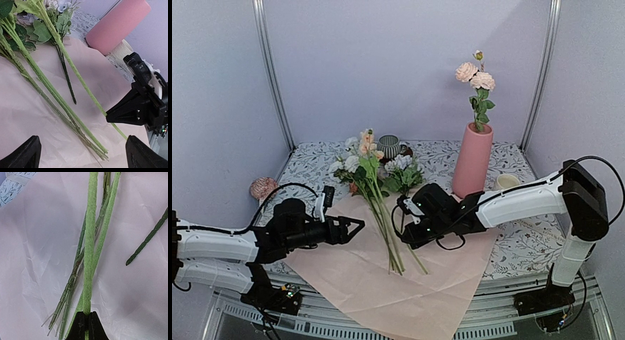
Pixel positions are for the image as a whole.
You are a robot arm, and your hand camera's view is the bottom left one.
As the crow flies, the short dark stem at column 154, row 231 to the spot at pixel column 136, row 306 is 4 in.
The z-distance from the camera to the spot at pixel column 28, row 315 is 7 in.
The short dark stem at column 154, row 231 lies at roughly 5 in from the camera.
